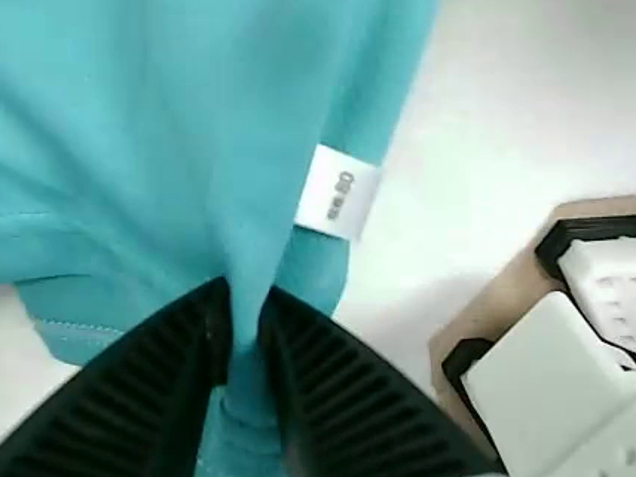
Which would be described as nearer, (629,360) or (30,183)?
(30,183)

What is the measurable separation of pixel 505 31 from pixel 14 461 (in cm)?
16.1

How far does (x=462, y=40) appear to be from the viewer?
0.611 feet

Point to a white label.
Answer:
(341, 195)

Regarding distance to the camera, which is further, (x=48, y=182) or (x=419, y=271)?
(x=419, y=271)

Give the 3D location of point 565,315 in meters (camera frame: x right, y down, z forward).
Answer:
(0.075, 0.023, 0.211)

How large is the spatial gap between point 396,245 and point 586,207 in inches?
2.45

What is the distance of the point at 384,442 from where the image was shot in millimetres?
92

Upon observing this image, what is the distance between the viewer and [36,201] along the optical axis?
0.18m

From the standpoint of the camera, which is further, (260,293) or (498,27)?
(498,27)

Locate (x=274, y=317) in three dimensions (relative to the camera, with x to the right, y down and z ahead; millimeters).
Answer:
(-8, 15, 126)

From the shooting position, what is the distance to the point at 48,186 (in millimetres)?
176

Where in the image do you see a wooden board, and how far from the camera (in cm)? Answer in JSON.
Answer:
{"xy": [492, 303], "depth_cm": 23.8}

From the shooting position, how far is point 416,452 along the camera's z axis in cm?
9.0

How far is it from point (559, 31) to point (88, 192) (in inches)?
5.36

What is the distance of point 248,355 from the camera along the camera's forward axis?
134 mm

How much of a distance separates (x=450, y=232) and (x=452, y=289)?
0.073ft

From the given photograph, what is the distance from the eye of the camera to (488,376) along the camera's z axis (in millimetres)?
225

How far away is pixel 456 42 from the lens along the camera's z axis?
0.19 meters
